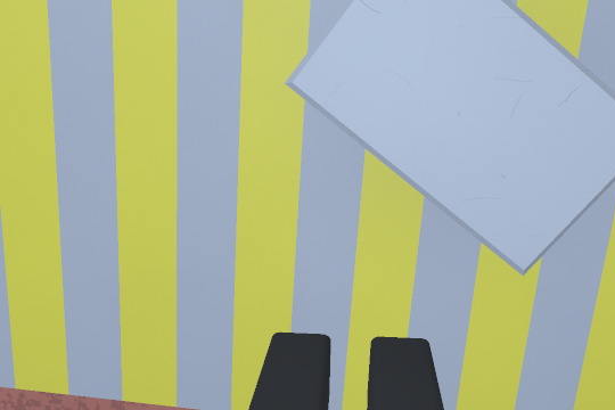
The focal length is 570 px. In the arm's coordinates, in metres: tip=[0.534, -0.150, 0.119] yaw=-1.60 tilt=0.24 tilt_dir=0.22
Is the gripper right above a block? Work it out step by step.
Block: at (475, 114)
Where the gripper would land: (370, 233)
Offset right in the image ~ 0.018 m
Offset up in the image ~ 0.039 m
Image right, in the arm's axes = (cos(yaw), sin(yaw)) = (cos(-1.60), sin(-1.60)) = (-0.029, -1.000)
Image up, in the arm's axes = (-sin(yaw), cos(yaw)) = (1.000, -0.029)
Move = offset right * image right + offset up * image up = 0.018 * (-0.029, -1.000) + 0.039 * (1.000, -0.029) = (0.038, -0.019) m
New position = tip + move = (0.534, -0.150) + (0.038, -0.019) = (0.572, -0.169) m
Distance to move = sqrt(0.038**2 + (-0.019)**2) = 0.042 m
Lined up (within 0.02 m)? 0.042 >= 0.02, so no
